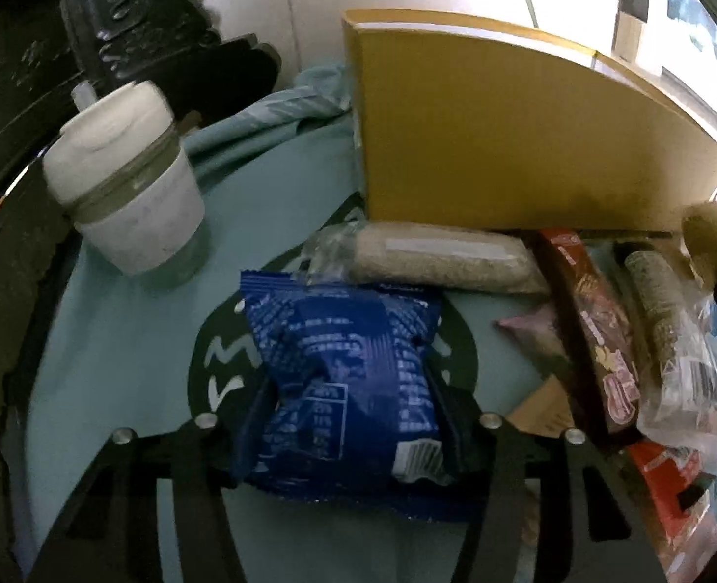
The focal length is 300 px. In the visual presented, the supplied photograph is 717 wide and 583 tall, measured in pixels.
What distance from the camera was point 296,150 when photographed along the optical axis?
23.2 centimetres

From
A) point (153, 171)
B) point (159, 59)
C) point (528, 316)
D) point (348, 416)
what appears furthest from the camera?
point (159, 59)

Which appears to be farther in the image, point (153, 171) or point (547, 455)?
point (153, 171)

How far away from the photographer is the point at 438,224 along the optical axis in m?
0.153

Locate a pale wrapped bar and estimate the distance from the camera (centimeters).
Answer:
[436,259], 13.9 centimeters

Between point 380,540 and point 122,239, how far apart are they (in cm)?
18.8

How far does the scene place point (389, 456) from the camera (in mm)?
75

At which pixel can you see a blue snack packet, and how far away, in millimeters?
(343, 367), 87 millimeters

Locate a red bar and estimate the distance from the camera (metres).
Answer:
[593,337], 0.098 metres

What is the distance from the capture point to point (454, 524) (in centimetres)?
9.3

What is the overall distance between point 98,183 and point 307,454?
0.143 m

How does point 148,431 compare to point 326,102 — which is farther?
point 326,102

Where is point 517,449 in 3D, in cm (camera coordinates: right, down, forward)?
(4.2, 4.1, 6.3)

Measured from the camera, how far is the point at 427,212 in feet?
0.477

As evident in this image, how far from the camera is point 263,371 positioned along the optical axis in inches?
3.93

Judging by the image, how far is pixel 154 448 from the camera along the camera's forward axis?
0.208ft

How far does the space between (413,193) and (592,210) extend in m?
0.120

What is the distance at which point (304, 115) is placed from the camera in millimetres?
245

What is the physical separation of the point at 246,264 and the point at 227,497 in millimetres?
133

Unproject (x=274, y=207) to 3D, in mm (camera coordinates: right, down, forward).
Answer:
(-59, -59, 202)

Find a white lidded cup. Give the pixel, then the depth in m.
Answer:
[127, 180], 0.104 m
